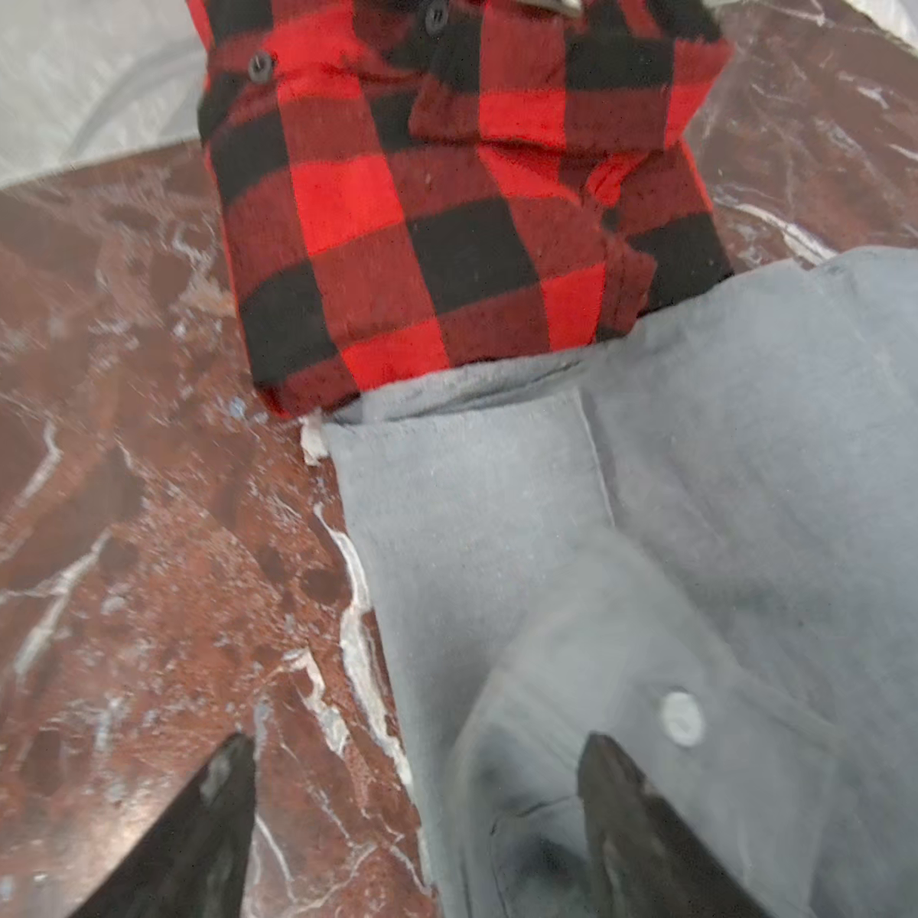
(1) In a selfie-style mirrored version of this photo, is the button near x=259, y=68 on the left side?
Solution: no
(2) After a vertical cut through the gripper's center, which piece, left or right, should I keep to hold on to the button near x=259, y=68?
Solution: left
